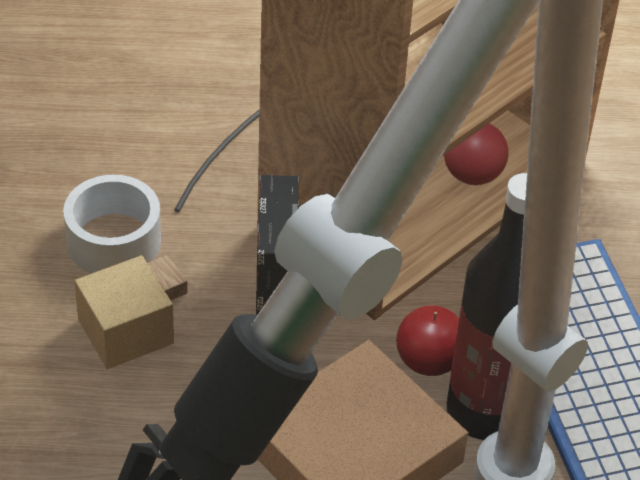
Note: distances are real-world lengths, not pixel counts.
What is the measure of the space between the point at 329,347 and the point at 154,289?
178mm

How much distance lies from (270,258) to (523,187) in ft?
0.789

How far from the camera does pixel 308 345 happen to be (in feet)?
3.646

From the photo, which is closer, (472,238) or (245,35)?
(472,238)

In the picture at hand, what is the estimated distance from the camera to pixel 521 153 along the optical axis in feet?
6.241

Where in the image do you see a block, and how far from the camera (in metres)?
[169,277], 1.755 metres

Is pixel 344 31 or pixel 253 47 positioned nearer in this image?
pixel 344 31

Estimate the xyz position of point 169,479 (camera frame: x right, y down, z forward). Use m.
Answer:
(-0.098, 0.156, 1.172)

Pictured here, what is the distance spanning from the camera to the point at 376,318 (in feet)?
5.758

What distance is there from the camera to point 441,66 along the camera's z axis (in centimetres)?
107.5

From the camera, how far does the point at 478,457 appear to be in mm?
1612

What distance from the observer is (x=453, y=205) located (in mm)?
1848

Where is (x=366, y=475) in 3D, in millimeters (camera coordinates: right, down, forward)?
(41, 206, 1575)

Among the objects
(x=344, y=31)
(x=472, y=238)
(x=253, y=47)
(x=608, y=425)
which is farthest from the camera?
(x=253, y=47)

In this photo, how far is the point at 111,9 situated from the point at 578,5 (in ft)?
3.256

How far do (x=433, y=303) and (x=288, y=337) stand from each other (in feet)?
2.234

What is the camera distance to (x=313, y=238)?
108.6cm

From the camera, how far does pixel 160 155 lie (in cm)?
189.3
